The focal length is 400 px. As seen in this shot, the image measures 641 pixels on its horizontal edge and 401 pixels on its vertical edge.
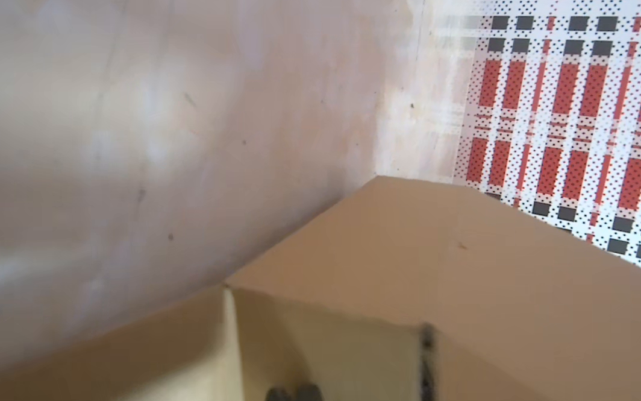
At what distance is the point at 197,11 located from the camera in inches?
3.85

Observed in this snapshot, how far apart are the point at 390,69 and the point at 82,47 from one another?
20.3 cm

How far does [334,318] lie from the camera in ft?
0.324

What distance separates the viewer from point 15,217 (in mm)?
69

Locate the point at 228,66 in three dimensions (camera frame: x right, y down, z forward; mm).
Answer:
(-26, -36, 113)

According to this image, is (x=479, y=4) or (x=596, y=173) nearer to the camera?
(x=479, y=4)

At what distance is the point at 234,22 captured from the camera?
11.1 cm

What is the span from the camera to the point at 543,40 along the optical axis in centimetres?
62.4

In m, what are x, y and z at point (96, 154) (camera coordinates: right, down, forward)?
(-0.046, -0.009, 0.081)

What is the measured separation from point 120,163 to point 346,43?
0.415 ft

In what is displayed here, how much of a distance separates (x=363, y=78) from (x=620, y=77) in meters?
0.560

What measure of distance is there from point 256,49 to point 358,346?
0.085m

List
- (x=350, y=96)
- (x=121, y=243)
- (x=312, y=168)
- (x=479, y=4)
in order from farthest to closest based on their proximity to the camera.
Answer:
1. (x=479, y=4)
2. (x=350, y=96)
3. (x=312, y=168)
4. (x=121, y=243)

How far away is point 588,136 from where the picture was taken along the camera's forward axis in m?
0.620

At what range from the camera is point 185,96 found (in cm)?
10.0

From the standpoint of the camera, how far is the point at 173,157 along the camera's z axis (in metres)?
0.100

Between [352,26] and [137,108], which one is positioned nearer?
[137,108]

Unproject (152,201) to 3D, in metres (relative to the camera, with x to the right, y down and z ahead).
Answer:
(-0.041, 0.000, 0.097)

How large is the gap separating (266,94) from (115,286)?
0.072m

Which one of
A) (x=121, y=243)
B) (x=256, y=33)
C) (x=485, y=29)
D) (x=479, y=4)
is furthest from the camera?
(x=485, y=29)

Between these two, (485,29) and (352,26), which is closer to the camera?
(352,26)

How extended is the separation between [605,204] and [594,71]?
181 mm

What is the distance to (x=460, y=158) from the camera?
697 millimetres
